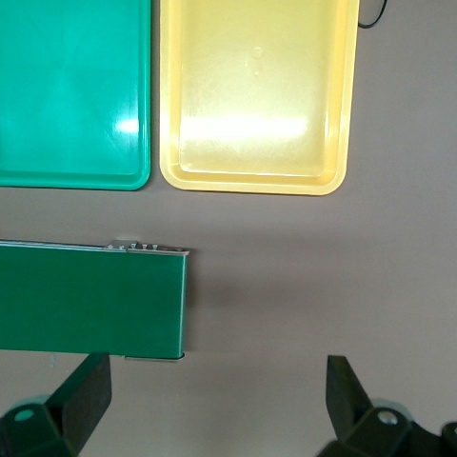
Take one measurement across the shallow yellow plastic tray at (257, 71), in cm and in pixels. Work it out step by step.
Actual size ≈ 26.2 cm
Edge pixels: (161, 95), (350, 97)
Size in the image = √((350 − 161)² + (97 − 95)²) = 189 px
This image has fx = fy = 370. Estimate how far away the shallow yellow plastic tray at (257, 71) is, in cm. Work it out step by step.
Distance from the camera = focal length × actual size ÷ size in the image = 370 × 26.2 ÷ 189 = 51.3 cm
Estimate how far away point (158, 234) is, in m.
0.557
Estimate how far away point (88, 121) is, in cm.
52.9
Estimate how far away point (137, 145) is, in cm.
53.6
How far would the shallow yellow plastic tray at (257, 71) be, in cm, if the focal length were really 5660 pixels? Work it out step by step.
Distance from the camera = focal length × actual size ÷ size in the image = 5660 × 26.2 ÷ 189 = 784.6 cm
